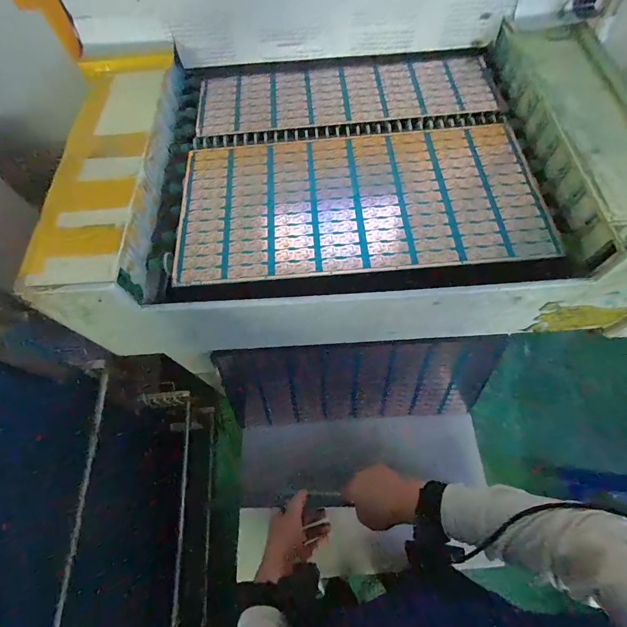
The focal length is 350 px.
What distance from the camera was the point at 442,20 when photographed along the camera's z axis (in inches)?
29.16

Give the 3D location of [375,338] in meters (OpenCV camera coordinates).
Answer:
(0.129, 0.053, 0.721)

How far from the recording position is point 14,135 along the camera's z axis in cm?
86.6

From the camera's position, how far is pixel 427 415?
88.4 centimetres

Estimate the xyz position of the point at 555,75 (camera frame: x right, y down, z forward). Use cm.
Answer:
(47.1, -46.3, 67.4)

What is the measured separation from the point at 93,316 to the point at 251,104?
51.6cm

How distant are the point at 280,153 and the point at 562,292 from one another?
530 mm

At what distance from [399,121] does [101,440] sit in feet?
2.755

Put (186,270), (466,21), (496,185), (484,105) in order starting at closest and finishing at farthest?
(186,270) < (496,185) < (484,105) < (466,21)

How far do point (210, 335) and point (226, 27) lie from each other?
63.5 cm

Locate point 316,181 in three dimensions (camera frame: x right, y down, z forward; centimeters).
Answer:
(0.5, -23.4, 61.3)

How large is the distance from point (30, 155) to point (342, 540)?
1.155m

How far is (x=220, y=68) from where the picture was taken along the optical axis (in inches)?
30.55

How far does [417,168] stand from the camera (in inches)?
24.53

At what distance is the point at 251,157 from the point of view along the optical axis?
0.650m

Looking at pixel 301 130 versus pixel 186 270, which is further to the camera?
pixel 301 130

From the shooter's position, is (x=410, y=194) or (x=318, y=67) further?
(x=318, y=67)

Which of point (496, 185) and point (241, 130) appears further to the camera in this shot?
point (241, 130)

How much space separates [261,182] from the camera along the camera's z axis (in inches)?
24.25

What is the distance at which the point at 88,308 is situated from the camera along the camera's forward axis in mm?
515

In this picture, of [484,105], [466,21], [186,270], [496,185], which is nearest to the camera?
[186,270]

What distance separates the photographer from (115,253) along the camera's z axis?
0.493m

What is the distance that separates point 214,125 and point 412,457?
0.896 m
